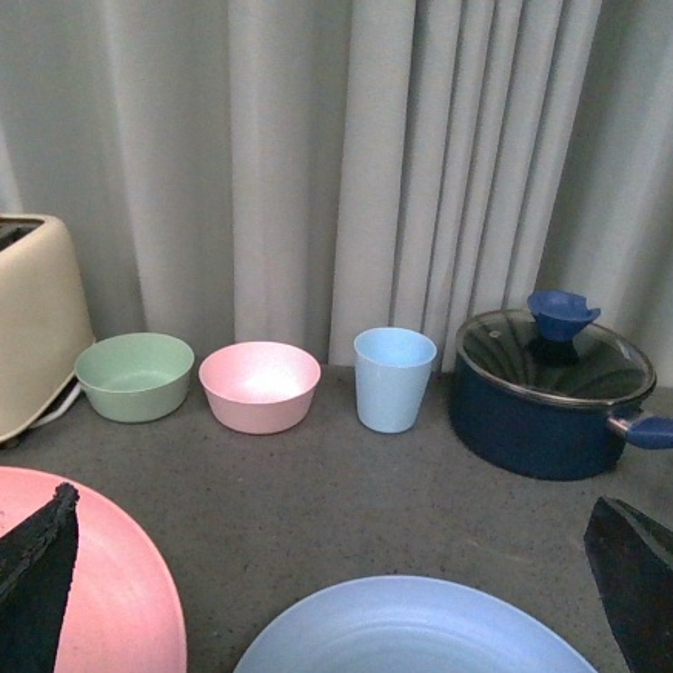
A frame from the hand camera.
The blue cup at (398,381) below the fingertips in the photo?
No.

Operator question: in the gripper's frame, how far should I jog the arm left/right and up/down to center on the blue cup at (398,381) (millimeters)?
Move 96 mm to the right and 203 mm down.

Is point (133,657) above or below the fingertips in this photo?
Point (133,657) appears below the fingertips in the photo.

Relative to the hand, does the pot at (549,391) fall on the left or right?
That's right.

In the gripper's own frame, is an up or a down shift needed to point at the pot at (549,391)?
In gripper coordinates, pointing straight at the pot at (549,391) requires the gripper to move down.

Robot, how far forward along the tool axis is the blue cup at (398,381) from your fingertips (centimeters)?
38.8 cm.

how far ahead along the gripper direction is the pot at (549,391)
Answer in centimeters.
33.7 cm ahead.

